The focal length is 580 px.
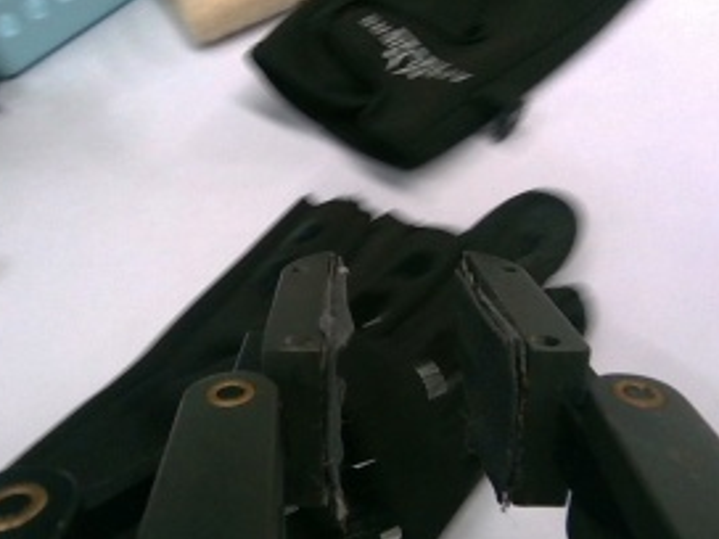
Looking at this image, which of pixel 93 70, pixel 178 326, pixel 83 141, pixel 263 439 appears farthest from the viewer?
pixel 93 70

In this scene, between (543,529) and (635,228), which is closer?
(543,529)

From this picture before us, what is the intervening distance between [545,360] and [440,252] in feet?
0.366

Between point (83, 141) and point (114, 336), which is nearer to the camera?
point (114, 336)

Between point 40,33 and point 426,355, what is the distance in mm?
234

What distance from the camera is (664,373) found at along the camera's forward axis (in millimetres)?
157

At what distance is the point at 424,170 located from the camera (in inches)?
8.14

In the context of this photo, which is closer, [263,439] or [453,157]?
[263,439]

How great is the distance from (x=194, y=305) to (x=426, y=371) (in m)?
0.078

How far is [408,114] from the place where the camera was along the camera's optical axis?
0.669 ft

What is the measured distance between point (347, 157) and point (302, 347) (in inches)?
5.90

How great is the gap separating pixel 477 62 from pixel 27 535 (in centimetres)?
20.9

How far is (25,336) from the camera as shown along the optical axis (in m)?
0.186

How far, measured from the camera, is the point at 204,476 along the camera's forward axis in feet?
0.184

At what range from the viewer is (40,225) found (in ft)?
0.694

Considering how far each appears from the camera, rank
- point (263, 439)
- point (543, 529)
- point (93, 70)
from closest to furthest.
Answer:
point (263, 439) → point (543, 529) → point (93, 70)

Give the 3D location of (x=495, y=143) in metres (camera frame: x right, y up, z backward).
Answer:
(0.050, 0.046, -0.211)

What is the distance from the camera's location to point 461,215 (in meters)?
0.194

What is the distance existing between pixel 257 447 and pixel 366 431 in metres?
0.084

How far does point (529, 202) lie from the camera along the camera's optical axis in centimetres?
19.1

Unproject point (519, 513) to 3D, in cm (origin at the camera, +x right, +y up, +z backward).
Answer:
(4.0, -6.1, -14.3)

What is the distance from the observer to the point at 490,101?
0.206 m

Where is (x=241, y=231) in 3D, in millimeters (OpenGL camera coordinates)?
(-41, 13, -201)
